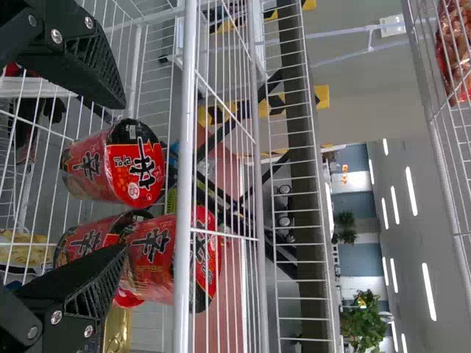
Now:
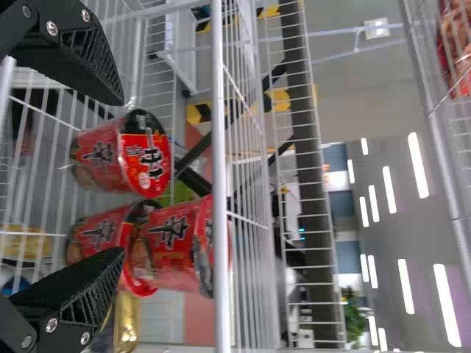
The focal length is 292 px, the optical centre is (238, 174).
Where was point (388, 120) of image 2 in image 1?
[407, 119]
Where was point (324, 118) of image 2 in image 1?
[340, 120]
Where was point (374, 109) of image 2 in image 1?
[393, 108]
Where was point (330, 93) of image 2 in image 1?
[346, 94]
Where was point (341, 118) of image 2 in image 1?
[358, 119]
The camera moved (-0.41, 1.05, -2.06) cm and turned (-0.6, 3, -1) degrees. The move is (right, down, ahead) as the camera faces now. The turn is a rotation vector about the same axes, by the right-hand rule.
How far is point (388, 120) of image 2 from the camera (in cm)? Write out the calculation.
In image 1: (407, 119)
Lens distortion: small
Corrected for the turn = (407, 119) rotated by (0.6, -3, 1) degrees = (388, 120)
Shift in x = 388 - 388 = 0 px, too small to triangulate
Estimated depth ≈ 191.9 cm
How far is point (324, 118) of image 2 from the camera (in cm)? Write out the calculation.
In image 1: (340, 120)
Lens distortion: small
Corrected for the turn = (340, 120) rotated by (0.6, -3, 1) degrees = (324, 119)
Shift in y = 119 - 118 = 1 px, too small to triangulate
Estimated depth ≈ 185.5 cm
